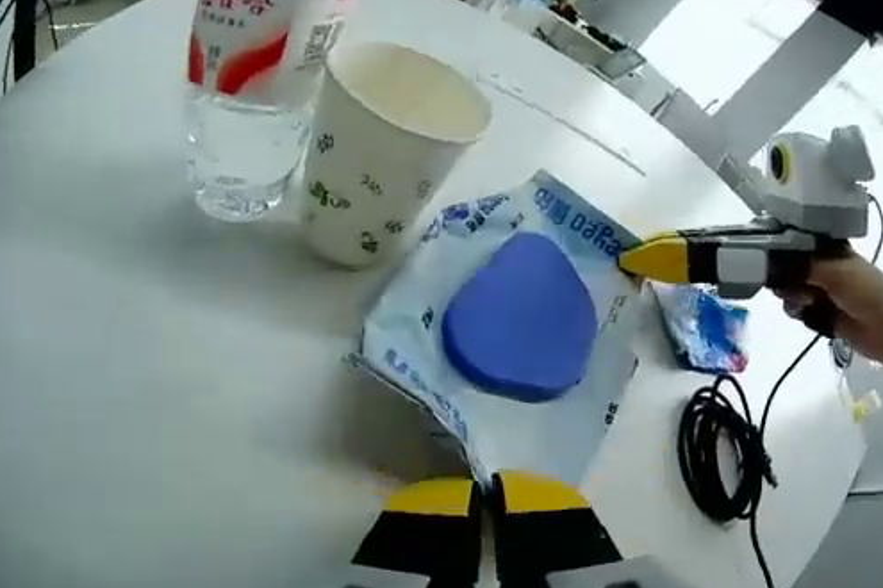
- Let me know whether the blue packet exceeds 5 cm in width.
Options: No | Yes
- Yes
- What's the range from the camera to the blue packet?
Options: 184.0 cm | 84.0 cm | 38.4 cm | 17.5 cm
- 17.5 cm
